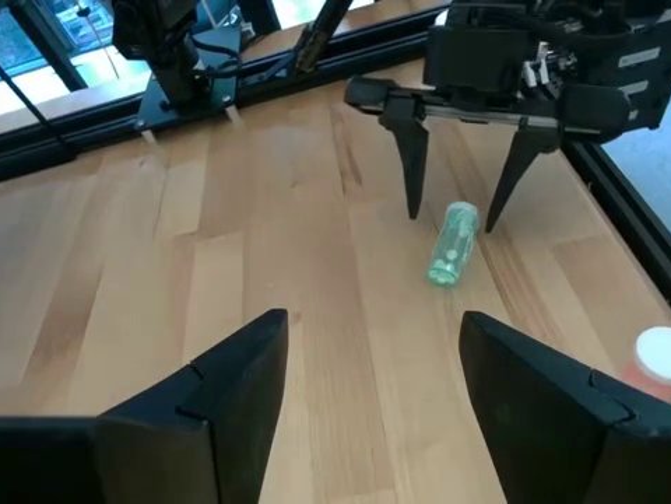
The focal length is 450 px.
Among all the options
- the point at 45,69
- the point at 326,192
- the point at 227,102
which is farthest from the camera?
the point at 45,69

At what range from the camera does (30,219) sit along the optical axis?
50.2 centimetres

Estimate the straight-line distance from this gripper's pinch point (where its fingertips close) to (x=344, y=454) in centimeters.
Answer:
19.0

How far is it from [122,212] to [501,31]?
0.395m

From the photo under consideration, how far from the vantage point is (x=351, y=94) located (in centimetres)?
33.0

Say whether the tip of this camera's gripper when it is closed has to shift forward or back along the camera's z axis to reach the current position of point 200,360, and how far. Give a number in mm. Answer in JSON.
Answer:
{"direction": "back", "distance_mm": 32}

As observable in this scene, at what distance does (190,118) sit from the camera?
20.64 inches

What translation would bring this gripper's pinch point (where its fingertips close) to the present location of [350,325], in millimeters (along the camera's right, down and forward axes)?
(0, 33, 215)

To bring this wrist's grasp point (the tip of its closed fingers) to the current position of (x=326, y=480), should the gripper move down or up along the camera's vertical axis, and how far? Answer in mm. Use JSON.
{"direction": "down", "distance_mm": 114}

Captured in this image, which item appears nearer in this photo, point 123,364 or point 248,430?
point 248,430

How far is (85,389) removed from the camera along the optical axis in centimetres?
34.3

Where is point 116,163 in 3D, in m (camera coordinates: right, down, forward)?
(-0.260, -0.105, 0.534)

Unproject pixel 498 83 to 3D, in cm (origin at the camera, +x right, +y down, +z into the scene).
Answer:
(9.5, -9.8, 26.3)

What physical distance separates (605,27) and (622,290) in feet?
0.550

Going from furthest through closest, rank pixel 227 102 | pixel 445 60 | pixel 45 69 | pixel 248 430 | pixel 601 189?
pixel 45 69, pixel 227 102, pixel 601 189, pixel 445 60, pixel 248 430

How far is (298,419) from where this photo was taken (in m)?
0.290

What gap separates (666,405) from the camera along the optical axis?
6.1 centimetres

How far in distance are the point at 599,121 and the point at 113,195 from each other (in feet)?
1.511

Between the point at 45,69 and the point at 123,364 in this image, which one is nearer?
the point at 123,364

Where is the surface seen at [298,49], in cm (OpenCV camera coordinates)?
(-4.2, -22.5, 50.5)

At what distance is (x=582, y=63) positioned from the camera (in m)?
0.536

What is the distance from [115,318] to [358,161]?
25.8 cm

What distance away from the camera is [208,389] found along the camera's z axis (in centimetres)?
6.7

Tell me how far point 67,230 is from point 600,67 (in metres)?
0.635

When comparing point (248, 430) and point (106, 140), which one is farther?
point (106, 140)

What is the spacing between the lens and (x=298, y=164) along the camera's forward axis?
454mm

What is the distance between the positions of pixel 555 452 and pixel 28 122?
2.417ft
